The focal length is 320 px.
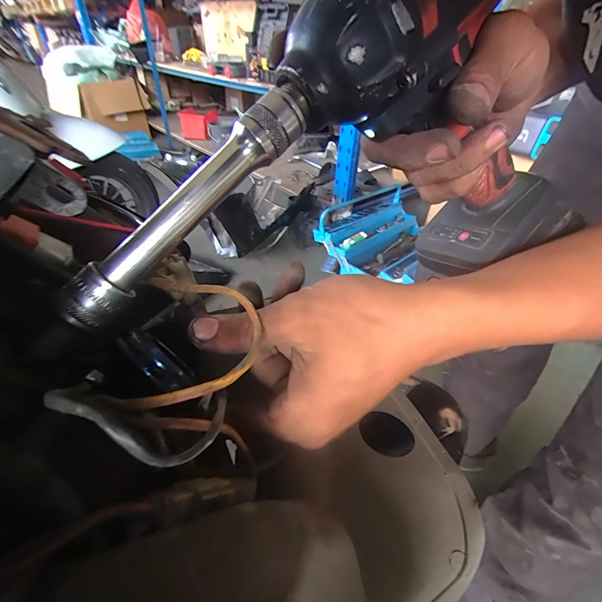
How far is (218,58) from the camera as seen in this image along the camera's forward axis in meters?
1.996

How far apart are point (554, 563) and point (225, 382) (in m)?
0.630

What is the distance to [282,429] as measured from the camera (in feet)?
0.513

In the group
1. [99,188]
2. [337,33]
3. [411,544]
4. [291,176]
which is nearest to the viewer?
[337,33]

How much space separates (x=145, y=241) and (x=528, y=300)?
0.180m

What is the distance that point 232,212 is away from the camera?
1.172 meters

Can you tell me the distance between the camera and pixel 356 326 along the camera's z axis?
152 millimetres

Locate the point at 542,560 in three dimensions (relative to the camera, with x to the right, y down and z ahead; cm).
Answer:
(36.4, 39.2, 48.6)

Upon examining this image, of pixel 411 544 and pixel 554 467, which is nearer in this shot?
pixel 411 544

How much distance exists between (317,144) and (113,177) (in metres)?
1.323

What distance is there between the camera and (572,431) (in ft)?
1.443

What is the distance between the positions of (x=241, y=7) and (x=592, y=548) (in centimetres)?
286.6

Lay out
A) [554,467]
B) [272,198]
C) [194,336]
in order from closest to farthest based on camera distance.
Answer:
[194,336] → [554,467] → [272,198]

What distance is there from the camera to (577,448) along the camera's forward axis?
423 millimetres

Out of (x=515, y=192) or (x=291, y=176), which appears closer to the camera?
(x=515, y=192)

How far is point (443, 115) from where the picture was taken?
17.4 centimetres

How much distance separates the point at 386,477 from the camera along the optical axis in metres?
0.220

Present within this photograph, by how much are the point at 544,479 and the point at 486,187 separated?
0.527 metres

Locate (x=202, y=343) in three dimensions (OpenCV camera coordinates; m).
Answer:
(-0.052, 0.022, 0.171)

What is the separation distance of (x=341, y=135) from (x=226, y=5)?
1.560m

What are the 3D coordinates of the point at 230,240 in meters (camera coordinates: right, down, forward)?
(-0.309, -0.262, 1.402)

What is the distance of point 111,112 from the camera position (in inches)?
90.15

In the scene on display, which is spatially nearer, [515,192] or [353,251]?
[515,192]
